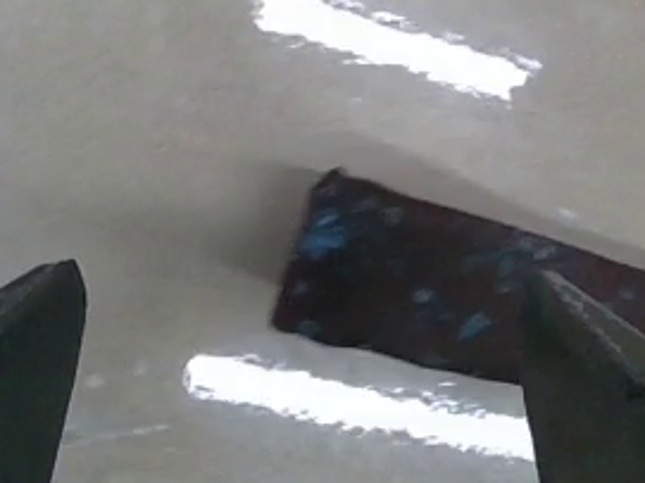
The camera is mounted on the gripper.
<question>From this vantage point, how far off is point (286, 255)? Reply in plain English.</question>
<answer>The camera sees point (286, 255) at a depth of 0.220 meters.</answer>
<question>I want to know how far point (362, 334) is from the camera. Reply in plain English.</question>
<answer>From where the picture was taken, point (362, 334) is about 0.201 meters away.</answer>
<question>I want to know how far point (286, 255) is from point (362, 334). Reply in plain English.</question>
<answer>Going straight from point (286, 255) to point (362, 334) covers 0.030 meters.</answer>
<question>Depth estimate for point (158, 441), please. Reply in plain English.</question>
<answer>From where the picture was taken, point (158, 441) is about 0.222 meters away.</answer>
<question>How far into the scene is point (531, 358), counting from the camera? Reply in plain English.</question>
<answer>Seen from the camera, point (531, 358) lies at a depth of 0.142 meters.</answer>
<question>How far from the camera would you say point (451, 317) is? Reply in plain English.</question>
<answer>The camera depth at point (451, 317) is 0.203 meters.</answer>
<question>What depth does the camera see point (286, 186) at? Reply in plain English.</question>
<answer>From the viewpoint of this photo, point (286, 186) is 0.218 meters away.</answer>
